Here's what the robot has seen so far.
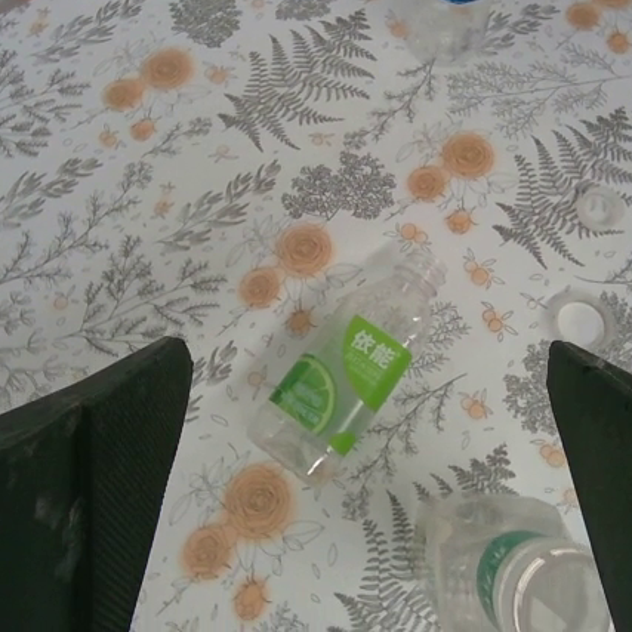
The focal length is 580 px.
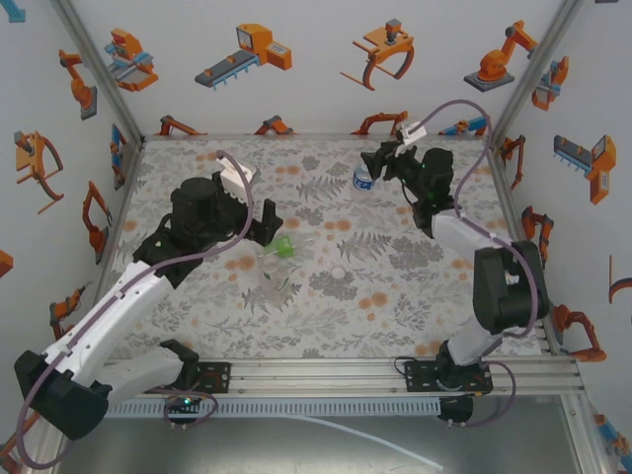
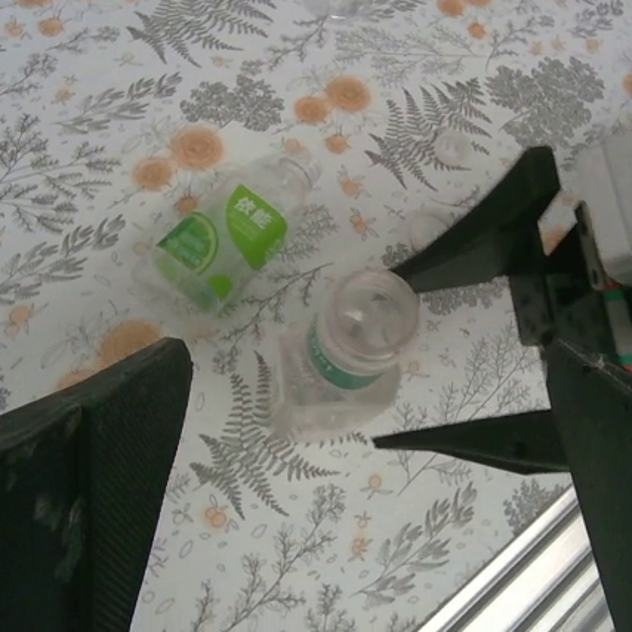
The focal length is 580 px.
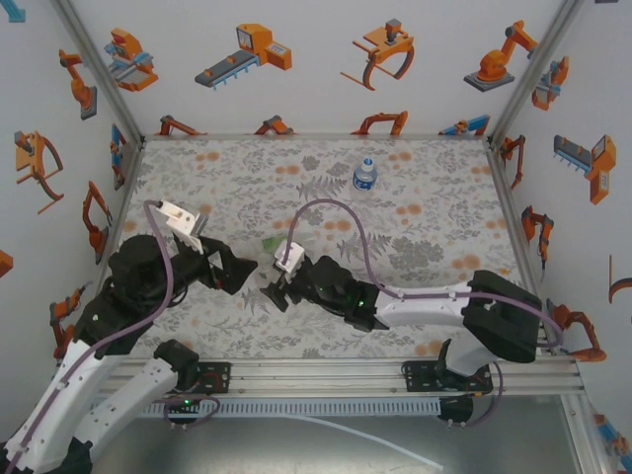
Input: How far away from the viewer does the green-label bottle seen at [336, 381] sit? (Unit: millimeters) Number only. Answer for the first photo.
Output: 336
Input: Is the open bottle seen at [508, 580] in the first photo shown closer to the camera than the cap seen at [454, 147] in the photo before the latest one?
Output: yep
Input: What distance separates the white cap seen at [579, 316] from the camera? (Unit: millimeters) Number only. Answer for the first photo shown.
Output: 411
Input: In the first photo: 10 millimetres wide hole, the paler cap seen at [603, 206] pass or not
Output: nope
